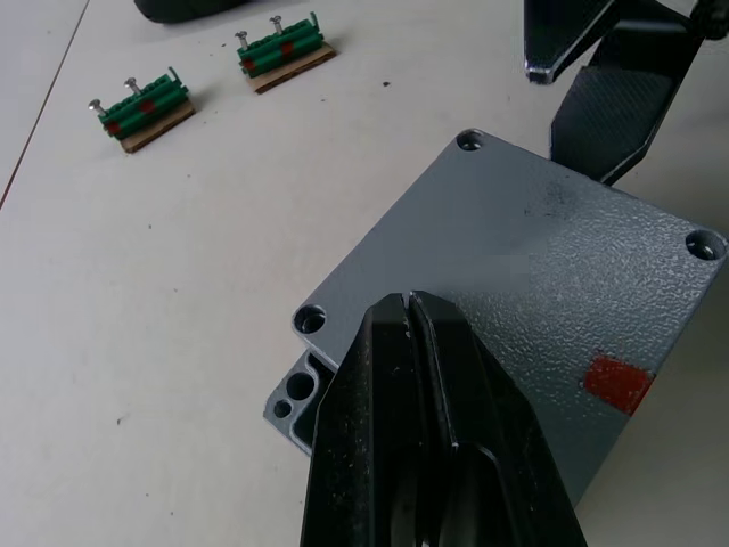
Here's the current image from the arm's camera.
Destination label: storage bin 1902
(1) is the grey box near (291, 399) more distant from the lens than the spot at (165, 342)
(Y/N)
Solution: N
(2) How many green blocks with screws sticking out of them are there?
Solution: Two
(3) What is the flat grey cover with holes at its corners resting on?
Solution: It is resting askew on top of a grey box base.
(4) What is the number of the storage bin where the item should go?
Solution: Storage bin 1902
(5) Of the spot at (188, 429) and the grey lid near (537, 286), which sits deeper in the scene?
Solution: the spot at (188, 429)
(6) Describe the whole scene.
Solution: A black gripper reaches over a grey enclosure whose cover sits crooked on its base, on a pale work surface. Further back are small green parts with red marks and screws, mounted on brown pieces. Part of a black object shows at the top edge.
